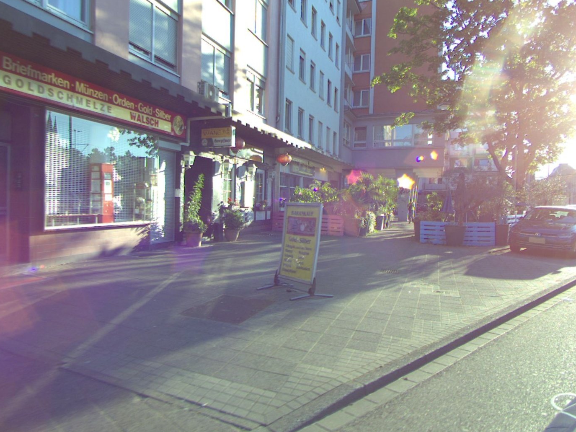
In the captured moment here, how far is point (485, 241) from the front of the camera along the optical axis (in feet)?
51.0

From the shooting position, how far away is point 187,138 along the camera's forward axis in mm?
11605

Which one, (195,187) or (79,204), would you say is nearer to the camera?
(79,204)

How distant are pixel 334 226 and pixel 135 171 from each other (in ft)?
30.2

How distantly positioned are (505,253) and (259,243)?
699cm

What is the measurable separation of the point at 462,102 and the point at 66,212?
19.1m

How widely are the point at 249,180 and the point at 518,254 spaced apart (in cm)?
876

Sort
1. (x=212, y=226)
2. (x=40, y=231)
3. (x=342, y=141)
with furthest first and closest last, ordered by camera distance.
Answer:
(x=342, y=141) > (x=212, y=226) > (x=40, y=231)

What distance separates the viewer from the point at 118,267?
7.72 m

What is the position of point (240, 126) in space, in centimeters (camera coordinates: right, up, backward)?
(-156, 279, -1328)

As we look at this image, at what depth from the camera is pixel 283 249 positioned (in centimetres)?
702

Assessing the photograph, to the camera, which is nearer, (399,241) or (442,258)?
(442,258)

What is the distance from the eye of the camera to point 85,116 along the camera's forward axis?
7.91 metres

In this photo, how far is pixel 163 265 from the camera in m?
8.17

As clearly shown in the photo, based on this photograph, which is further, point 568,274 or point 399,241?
point 399,241

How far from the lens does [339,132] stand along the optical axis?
99.2 ft

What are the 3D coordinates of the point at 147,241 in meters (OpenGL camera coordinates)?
(-3.55, -0.63, -10.16)

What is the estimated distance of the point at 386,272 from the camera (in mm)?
9224

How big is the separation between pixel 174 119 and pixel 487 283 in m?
7.98

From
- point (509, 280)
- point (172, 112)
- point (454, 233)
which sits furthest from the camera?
point (454, 233)

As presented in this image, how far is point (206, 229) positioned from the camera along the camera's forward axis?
1323 centimetres

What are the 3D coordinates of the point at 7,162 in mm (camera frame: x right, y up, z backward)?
(-5143, 932, -7077)

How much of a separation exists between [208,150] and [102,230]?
4923 millimetres
